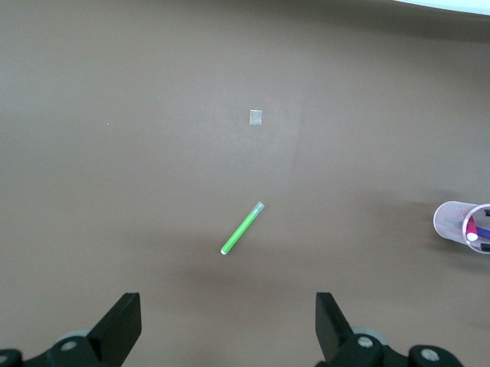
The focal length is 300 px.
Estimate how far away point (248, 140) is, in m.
0.605
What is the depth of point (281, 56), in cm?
59.5
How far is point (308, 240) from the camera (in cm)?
61.9
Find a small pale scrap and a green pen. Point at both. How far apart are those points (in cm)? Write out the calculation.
Small pale scrap: at (256, 114), depth ≈ 60.2 cm
Green pen: at (259, 206), depth ≈ 61.1 cm
Gap in the image plane ≈ 18.8 cm
Depth gap = 61.1 - 60.2 = 0.9 cm
Total distance = √(gap in the image plane² + depth gap²) = √(18.8² + 0.9²) = 18.8 cm
